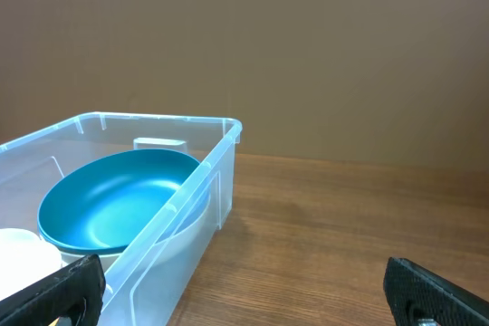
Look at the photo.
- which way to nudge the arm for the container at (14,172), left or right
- The answer is left.
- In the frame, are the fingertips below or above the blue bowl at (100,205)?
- The fingertips appear below the blue bowl at (100,205) in the frame.
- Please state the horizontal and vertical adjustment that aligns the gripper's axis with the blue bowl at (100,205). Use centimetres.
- Shift 21.3 cm left and 15.3 cm down.
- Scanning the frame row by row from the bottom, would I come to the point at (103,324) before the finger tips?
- Yes.
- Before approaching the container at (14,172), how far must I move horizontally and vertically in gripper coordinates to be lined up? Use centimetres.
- It's 30.1 cm left and 9.3 cm down.
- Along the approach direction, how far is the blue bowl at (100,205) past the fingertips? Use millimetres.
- 273 mm in the pointing direction.
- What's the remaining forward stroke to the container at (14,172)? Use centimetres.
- About 25.3 cm.
